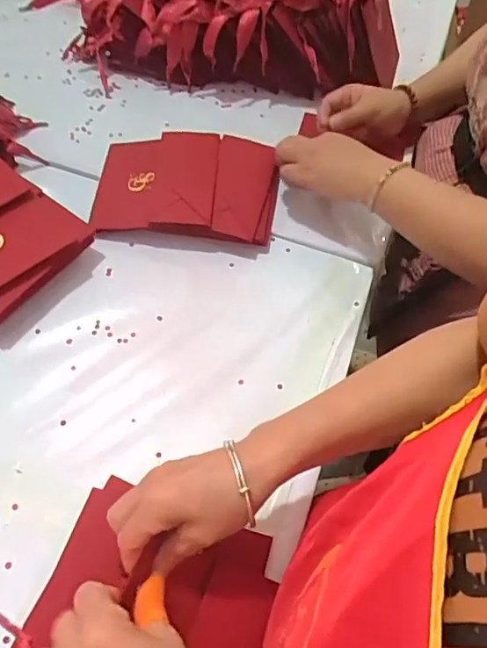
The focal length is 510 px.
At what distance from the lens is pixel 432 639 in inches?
6.40

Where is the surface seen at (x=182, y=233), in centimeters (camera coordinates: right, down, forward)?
(-6.8, -10.1, 56.5)

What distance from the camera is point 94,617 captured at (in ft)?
0.917

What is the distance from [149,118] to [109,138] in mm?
61

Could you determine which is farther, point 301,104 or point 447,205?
point 301,104

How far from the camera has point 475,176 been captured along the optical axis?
0.558 metres

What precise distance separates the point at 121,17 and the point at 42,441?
0.545 m

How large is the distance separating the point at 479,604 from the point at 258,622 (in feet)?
0.848

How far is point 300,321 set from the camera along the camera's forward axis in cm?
53.6

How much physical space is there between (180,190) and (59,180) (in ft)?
0.581

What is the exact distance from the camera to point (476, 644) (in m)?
0.149

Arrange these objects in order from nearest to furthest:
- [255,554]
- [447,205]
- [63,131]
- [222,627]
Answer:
[222,627] → [255,554] → [447,205] → [63,131]

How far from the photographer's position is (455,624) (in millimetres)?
158

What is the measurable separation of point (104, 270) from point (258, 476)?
0.315 meters

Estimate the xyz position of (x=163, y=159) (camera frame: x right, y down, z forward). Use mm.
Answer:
(-95, -195, 603)

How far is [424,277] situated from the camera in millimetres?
634

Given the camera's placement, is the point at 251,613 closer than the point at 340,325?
Yes

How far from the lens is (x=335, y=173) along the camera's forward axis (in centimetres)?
54.1

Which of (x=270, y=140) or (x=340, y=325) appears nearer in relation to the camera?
(x=340, y=325)

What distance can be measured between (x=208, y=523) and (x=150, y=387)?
7.35 inches

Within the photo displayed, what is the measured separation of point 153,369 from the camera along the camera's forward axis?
0.494 m

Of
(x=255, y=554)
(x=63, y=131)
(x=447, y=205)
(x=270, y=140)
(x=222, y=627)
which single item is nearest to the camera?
(x=222, y=627)

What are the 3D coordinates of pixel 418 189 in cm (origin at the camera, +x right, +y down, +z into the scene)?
(16.6, -12.7, 48.2)
